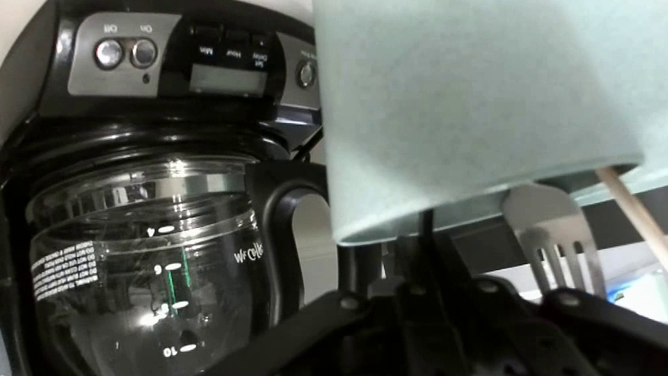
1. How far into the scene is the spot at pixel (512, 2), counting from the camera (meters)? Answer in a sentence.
The camera is separated from the spot at pixel (512, 2) by 0.121 meters.
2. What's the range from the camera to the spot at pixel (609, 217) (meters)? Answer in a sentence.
The distance from the camera to the spot at pixel (609, 217) comes out to 0.318 meters.
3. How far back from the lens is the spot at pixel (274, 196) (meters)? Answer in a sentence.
The z-distance from the camera to the spot at pixel (274, 196) is 0.252 meters.
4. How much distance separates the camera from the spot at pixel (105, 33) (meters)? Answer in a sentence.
The range from the camera to the spot at pixel (105, 33) is 0.199 meters.
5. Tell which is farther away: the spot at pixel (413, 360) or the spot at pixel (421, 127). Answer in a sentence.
Of the spot at pixel (413, 360) and the spot at pixel (421, 127), the one sitting further away is the spot at pixel (421, 127).
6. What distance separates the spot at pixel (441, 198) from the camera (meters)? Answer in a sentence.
The spot at pixel (441, 198) sits 0.110 meters from the camera.
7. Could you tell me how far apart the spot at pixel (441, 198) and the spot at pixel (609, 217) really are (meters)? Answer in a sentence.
In the real scene, the spot at pixel (441, 198) and the spot at pixel (609, 217) are separated by 0.260 meters, point to point.
